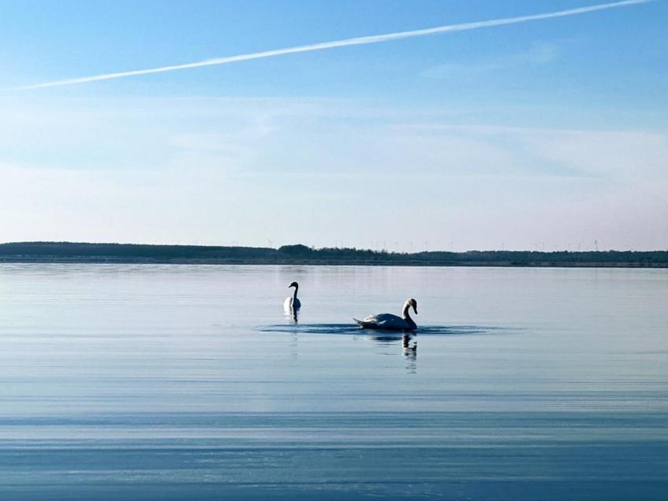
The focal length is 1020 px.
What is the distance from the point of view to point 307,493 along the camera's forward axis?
1005cm

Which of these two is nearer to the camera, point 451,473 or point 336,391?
point 451,473

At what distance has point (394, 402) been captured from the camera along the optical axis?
53.1 ft

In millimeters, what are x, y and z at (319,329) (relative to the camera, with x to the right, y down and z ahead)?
(-439, 2455, 31747)

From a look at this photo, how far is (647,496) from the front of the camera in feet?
32.8

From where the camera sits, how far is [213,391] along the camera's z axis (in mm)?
17391

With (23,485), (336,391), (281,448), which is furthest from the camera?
(336,391)

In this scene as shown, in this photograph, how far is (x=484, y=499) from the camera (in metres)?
9.86

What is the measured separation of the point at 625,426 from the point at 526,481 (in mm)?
4065

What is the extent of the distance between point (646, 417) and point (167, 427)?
6889mm

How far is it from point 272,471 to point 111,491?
1779 millimetres

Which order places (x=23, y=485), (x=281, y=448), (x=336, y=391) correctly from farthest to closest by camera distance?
(x=336, y=391) > (x=281, y=448) > (x=23, y=485)

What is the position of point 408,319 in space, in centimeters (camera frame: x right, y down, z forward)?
(227, 211, 3090)

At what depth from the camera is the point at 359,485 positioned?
10.4 metres

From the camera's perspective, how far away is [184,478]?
1072cm

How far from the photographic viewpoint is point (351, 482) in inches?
415

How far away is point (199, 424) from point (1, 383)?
5.67 meters

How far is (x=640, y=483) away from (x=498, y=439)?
8.79 ft

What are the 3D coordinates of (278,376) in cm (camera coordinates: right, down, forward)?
(-105, 241, 1954)

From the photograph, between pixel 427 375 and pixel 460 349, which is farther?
pixel 460 349

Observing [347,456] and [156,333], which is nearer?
[347,456]

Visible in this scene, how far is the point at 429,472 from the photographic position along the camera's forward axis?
10986 mm

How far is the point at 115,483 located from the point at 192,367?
1054cm
